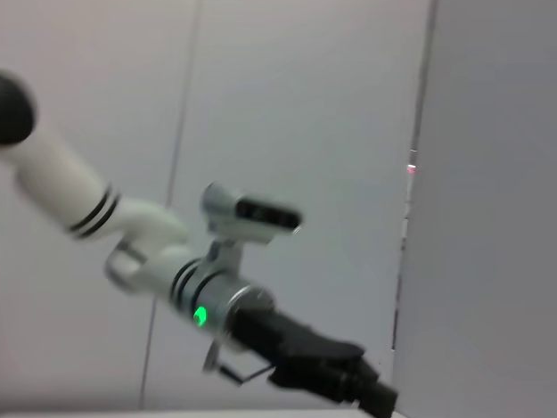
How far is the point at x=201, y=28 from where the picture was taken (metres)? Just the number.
0.852
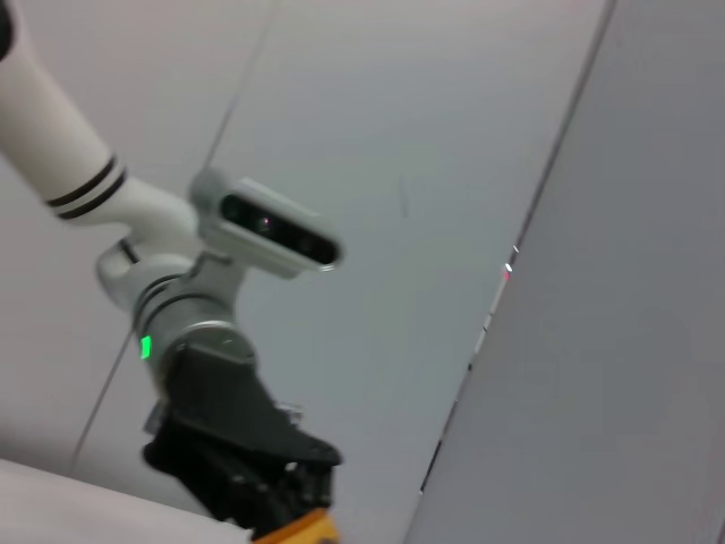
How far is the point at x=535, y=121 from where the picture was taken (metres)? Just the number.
0.944
